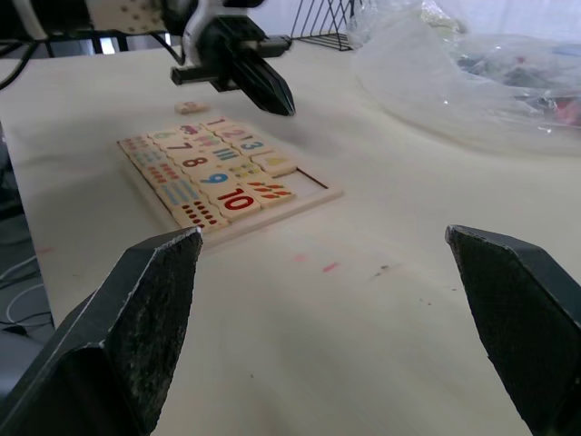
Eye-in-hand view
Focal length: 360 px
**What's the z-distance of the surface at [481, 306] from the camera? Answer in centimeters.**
8.5

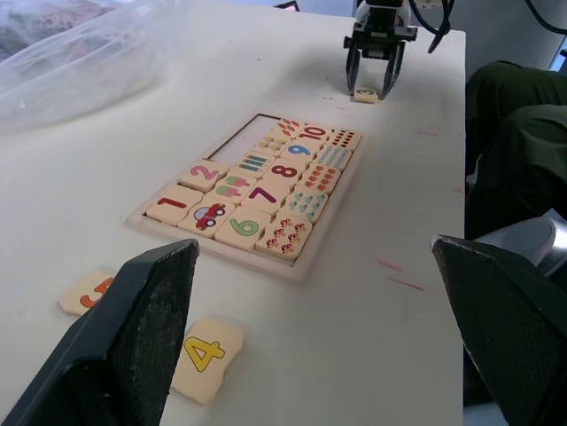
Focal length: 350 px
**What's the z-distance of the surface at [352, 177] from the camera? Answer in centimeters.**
28.7

